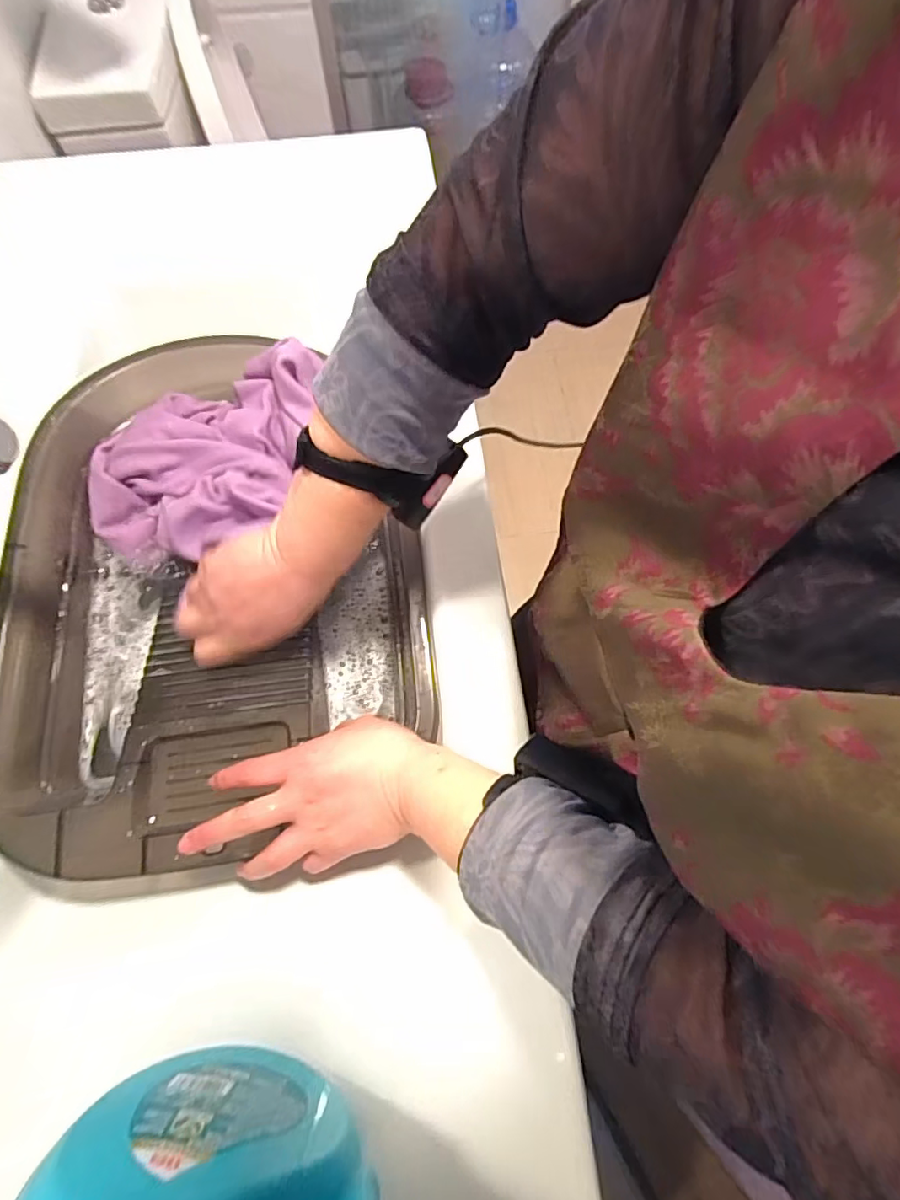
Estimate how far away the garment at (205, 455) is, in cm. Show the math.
Opposite edges: (87, 501), (322, 368)
True span ≈ 25.4 cm
Apparent span = √((322 − 87)² + (501 − 368)²) = 270 px
Focal length ≈ 540 px
Distance from the camera = focal length × true span ÷ apparent span = 540 × 25.4 ÷ 270 = 50.8 cm
